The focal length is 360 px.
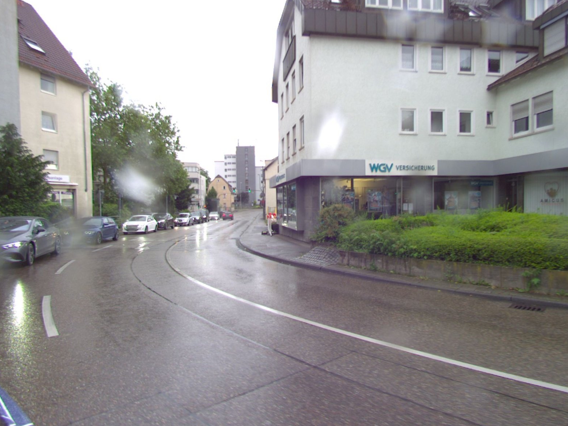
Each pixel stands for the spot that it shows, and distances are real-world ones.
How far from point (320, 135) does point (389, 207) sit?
455 centimetres

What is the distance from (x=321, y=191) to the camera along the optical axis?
51.8 feet

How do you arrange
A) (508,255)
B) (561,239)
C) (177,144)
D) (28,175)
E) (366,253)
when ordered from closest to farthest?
(561,239) → (508,255) → (366,253) → (28,175) → (177,144)

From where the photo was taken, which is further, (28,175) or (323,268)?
(28,175)

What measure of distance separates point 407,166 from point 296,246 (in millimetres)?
5759

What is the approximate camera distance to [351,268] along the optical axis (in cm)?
1011

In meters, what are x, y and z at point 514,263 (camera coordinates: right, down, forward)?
(4.55, 0.97, 7.17)

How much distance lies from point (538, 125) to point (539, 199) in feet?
9.74

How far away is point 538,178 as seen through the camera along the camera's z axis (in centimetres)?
1506

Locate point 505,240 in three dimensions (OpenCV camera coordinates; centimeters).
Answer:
(448, 54, 733)

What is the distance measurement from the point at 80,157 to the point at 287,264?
2432 centimetres

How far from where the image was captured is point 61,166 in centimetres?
2723

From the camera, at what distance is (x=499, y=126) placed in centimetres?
1697

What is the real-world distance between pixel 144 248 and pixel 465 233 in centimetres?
1378

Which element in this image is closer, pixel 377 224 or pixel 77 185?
pixel 377 224

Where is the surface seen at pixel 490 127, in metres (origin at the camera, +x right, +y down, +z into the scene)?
(9.75, -3.91, 17.15)

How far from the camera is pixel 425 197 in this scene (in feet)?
54.8

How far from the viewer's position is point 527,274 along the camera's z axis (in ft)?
23.0

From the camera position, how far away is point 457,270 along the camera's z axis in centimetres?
797

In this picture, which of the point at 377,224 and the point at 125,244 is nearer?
the point at 377,224

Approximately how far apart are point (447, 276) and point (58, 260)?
1200 cm

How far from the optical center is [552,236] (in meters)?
6.90

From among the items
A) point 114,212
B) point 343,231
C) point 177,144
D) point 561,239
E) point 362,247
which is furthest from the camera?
point 177,144
